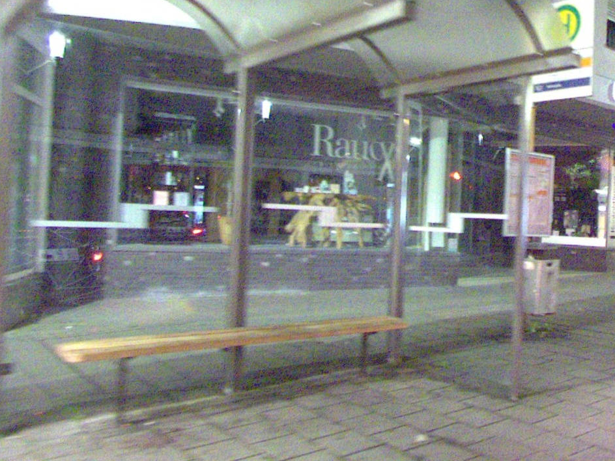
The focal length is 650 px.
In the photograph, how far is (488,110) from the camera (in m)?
10.3

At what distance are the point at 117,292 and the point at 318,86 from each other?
3821 mm

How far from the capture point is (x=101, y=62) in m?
8.53

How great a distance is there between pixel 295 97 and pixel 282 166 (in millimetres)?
8484

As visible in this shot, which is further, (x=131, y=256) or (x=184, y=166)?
(x=184, y=166)

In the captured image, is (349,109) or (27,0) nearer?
(27,0)

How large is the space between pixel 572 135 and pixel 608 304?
4336 mm

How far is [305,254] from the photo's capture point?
9398 millimetres

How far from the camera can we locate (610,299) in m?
8.75

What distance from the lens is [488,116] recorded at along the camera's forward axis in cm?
1036

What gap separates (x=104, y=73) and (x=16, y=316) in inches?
124

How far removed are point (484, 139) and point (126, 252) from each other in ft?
27.0

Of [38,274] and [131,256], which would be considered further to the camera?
[131,256]

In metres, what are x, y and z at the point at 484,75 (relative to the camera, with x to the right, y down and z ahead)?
(1.33, -1.12, 4.69)

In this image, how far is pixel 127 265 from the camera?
8.74m

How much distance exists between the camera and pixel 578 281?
10.5m

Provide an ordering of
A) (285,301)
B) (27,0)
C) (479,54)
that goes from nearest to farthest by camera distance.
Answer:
1. (27,0)
2. (479,54)
3. (285,301)

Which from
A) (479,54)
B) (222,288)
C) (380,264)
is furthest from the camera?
(380,264)

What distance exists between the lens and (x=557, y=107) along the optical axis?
1120 cm

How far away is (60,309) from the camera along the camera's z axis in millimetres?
7864

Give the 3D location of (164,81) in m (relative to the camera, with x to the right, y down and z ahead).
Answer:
(-1.85, -1.90, 8.79)

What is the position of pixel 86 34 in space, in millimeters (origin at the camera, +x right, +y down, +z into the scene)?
(-2590, -2246, 8011)

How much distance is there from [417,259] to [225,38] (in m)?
5.92
